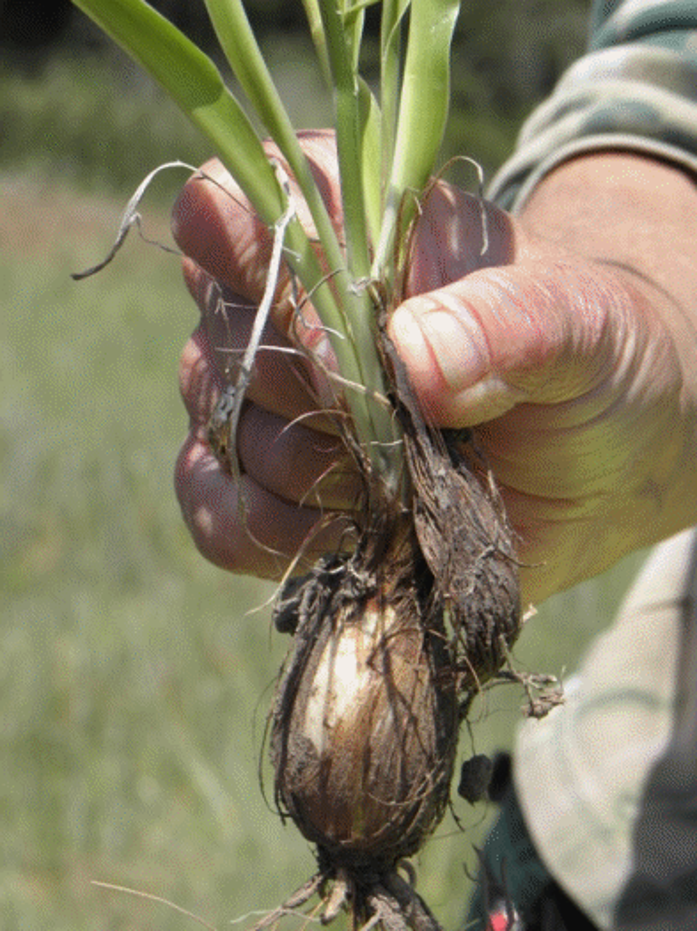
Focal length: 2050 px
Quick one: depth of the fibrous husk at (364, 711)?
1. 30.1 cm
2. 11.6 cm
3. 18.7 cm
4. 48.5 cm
4. 48.5 cm
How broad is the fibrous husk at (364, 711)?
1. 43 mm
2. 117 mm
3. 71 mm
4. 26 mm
1. 43 mm
